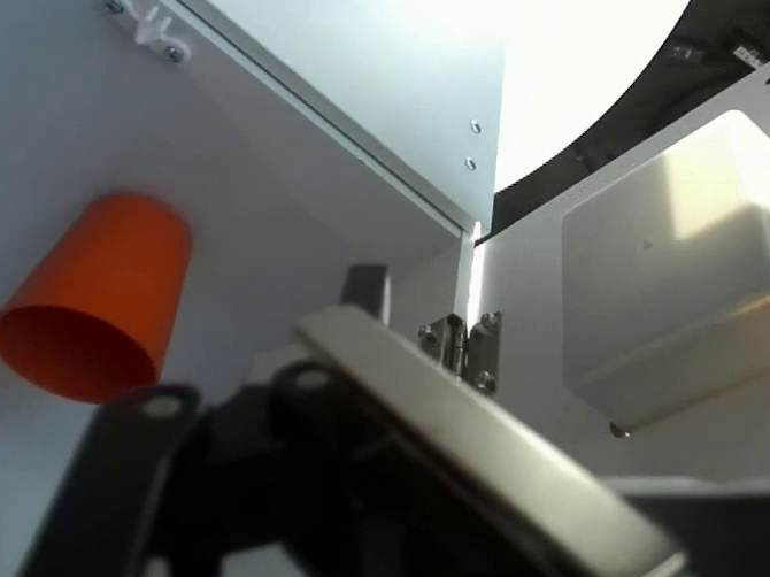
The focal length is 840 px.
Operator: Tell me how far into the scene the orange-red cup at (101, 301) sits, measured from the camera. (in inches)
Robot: 14.6 inches.
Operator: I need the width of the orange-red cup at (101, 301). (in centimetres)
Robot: 7.2 centimetres.
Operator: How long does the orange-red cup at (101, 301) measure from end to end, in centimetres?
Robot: 10.2 centimetres.
